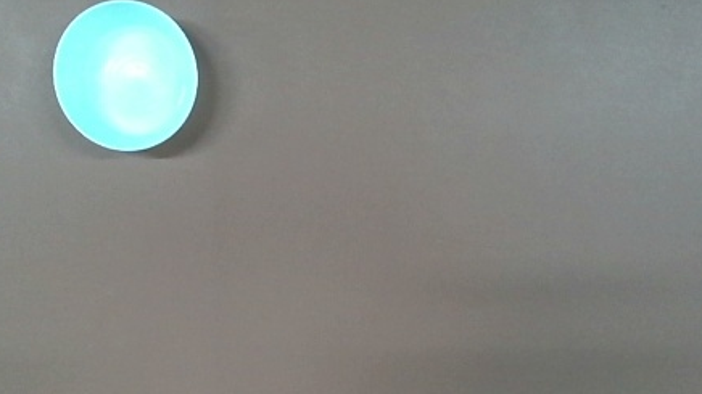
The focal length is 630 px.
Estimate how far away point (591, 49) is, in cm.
53.8
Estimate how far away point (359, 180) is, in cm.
56.9
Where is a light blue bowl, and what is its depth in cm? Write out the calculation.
Position in the image: (124, 57)
Edge pixels: (125, 0), (125, 150)
Size in pixels = 150 - 0 = 150 px
Physical size ≈ 12.1 cm
Depth = focal length * physical size / size in pixels = 630 * 12.1 / 150 = 50.8 cm
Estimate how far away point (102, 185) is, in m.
0.577
